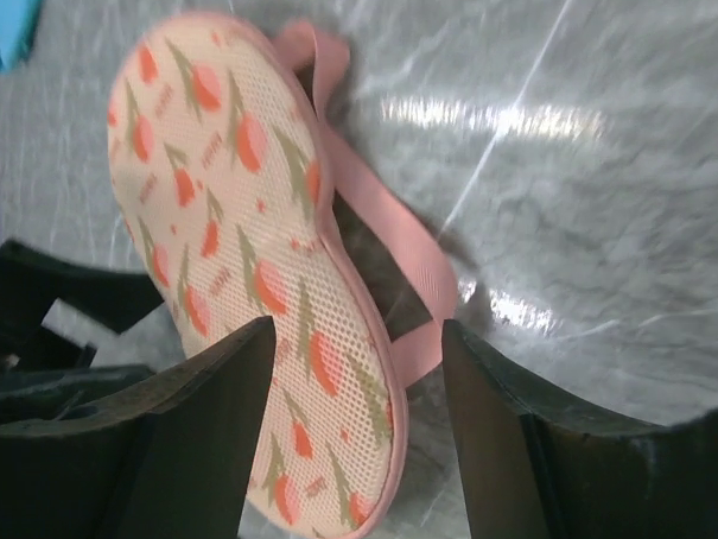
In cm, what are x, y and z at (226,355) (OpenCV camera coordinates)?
(-3.0, 2.0, 10.8)

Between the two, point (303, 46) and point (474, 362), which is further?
point (303, 46)

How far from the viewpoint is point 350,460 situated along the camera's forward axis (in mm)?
219

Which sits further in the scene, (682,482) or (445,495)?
(445,495)

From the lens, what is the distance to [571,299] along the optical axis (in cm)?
19.0

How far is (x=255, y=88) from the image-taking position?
231 mm

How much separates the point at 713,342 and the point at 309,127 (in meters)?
0.184

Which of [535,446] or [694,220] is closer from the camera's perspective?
[535,446]

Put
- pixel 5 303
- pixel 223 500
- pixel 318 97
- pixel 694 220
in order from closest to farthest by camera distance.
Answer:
pixel 223 500
pixel 694 220
pixel 318 97
pixel 5 303

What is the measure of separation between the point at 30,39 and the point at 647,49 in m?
0.575

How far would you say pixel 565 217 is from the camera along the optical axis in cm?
18.7

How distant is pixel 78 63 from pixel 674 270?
1.639 ft

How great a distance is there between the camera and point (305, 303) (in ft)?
0.725

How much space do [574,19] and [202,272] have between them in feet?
0.726

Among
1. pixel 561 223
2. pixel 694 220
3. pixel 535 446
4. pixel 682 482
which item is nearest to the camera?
pixel 682 482

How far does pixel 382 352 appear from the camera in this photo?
0.200 m

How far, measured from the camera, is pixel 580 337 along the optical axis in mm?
190

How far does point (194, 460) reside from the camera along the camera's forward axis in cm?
8.5

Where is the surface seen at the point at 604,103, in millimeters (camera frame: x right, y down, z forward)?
(93, -63, 172)

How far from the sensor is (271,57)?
0.226 m

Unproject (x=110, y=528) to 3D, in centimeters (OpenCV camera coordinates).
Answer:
(-3.4, 3.5, 6.4)

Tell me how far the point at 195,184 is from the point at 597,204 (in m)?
0.211

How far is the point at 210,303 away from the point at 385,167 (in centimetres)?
12.5
